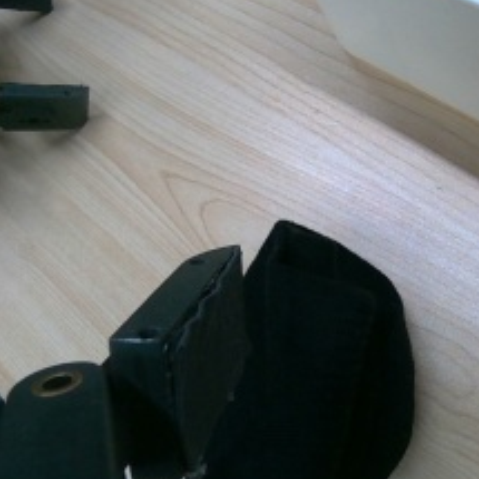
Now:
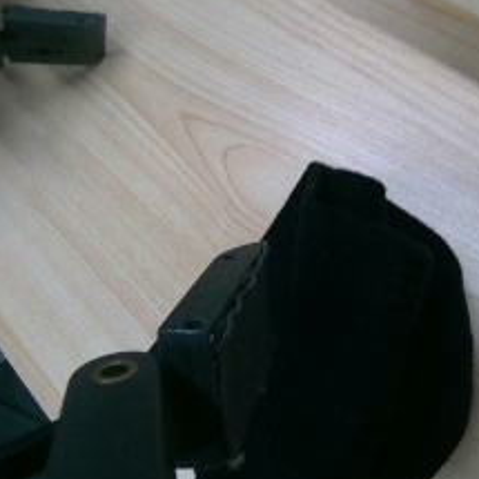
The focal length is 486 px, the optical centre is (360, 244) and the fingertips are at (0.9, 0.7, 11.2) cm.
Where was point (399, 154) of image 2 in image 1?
[352, 205]
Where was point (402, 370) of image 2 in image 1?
[355, 392]
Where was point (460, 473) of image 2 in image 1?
[408, 478]
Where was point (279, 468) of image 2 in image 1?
out of view
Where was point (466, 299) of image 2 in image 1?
[408, 329]
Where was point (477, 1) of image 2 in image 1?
[412, 75]
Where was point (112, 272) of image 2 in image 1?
[102, 317]
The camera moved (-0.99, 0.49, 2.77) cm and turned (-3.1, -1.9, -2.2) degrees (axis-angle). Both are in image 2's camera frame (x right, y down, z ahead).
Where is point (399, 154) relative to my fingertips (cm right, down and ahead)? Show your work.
Same point in image 1: (352, 205)
Lens distortion: small
Corrected for the turn = (352, 205) rotated by (3.1, 1.9, 2.2) degrees = (370, 178)
Parallax in x = 370 − 399 = -29 px
Pixels from centre = 370 − 360 = 10 px
Depth = (focal length × move right − pixels from centre × move ahead) ÷ parallax = (486 × (-0.99) − 10 × 2.77) ÷ (-29) = (-481.14 − 27.7) ÷ (-29) = -508.84 ÷ (-29) = 17.5 cm
Right of the camera = (x − centre x) × depth ÷ focal length = (399 − 360) × 17.5 ÷ 486 = 1.4 cm
Down from the camera = (y − centre y) × depth ÷ focal length = (154 − 244) × 17.5 ÷ 486 = -3.2 cm
Offset = (right, down, depth) − fingertips = (1.4, -3.2, 17.5) − (0.9, 0.7, 11.2) = (0.5, -3.9, 6.3) cm
Between the fingers? no
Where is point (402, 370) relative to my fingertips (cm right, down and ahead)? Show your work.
Same point in image 1: (355, 392)
Lens distortion: small
Corrected for the turn = (355, 392) rotated by (3.1, 1.9, 2.2) degrees = (366, 364)
Parallax in x = 366 − 402 = -36 px
Pixels from centre = 366 − 360 = 6 px
Depth = (focal length × move right − pixels from centre × move ahead) ÷ parallax = (486 × (-0.99) − 6 × 2.77) ÷ (-36) = (-481.14 − 16.62) ÷ (-36) = -497.76 ÷ (-36) = 13.8 cm
Right of the camera = (x − centre x) × depth ÷ focal length = (402 − 360) × 13.8 ÷ 486 = 1.2 cm
Down from the camera = (y − centre y) × depth ÷ focal length = (370 − 244) × 13.8 ÷ 486 = 3.6 cm
Offset = (right, down, depth) − fingertips = (1.2, 3.6, 13.8) − (0.9, 0.7, 11.2) = (0.3, 2.9, 2.6) cm
Between the fingers? no
